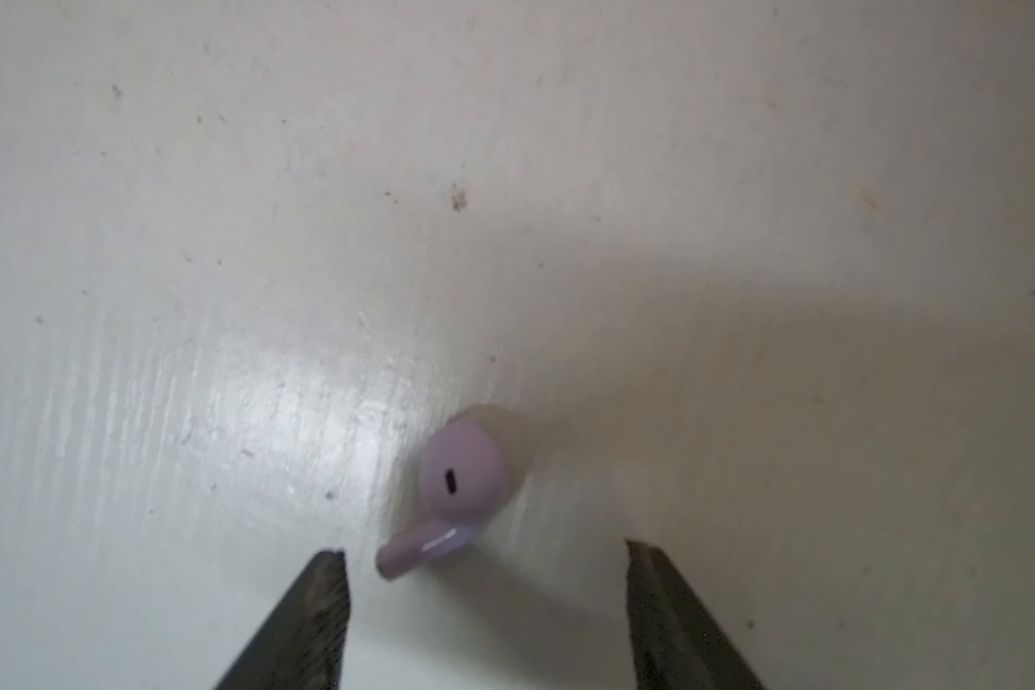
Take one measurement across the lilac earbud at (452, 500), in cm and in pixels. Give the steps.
Physical span ≈ 2.7 cm
Opposite edges: (425, 562), (484, 429)
Apparent span = √((484 - 425)² + (562 - 429)²) = 145 px
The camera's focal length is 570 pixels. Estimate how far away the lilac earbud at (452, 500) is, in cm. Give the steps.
Distance from the camera = focal length × physical span / apparent span = 570 × 2.7 / 145 = 10.6 cm
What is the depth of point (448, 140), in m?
0.102
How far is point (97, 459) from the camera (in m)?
0.119
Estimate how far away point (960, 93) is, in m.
0.089
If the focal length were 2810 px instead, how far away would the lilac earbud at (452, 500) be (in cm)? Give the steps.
Distance from the camera = focal length × physical span / apparent span = 2810 × 2.7 / 145 = 52.3 cm
